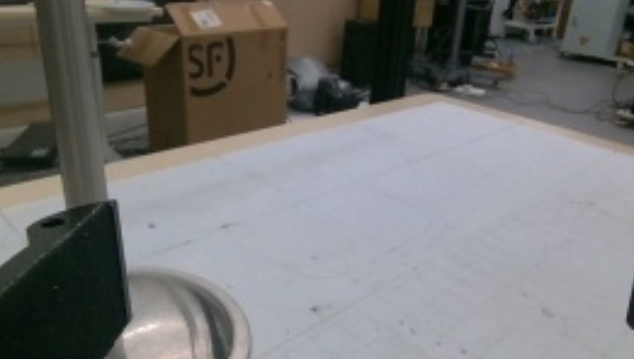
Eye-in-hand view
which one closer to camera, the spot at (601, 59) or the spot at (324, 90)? the spot at (324, 90)
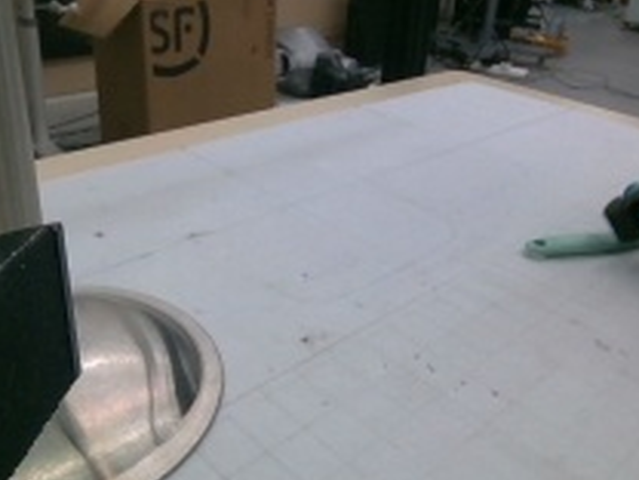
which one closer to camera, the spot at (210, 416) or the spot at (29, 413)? the spot at (29, 413)
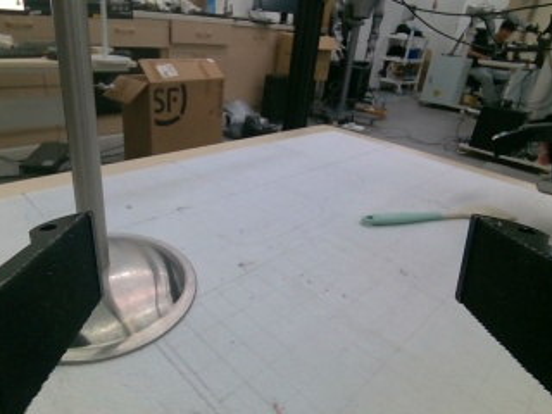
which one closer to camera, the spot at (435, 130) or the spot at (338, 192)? the spot at (338, 192)
